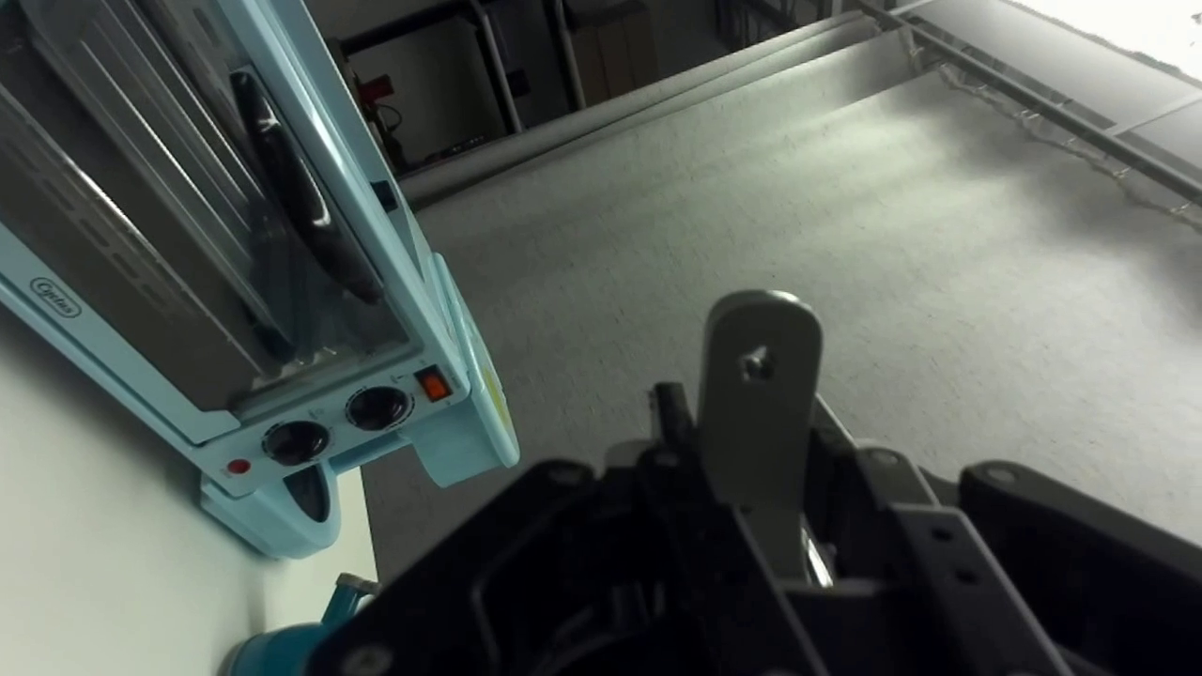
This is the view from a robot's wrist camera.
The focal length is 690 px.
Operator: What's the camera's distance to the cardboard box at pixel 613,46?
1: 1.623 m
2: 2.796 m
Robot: 2
